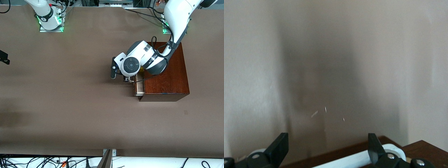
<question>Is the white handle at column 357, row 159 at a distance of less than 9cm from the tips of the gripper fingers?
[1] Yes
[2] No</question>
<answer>1</answer>
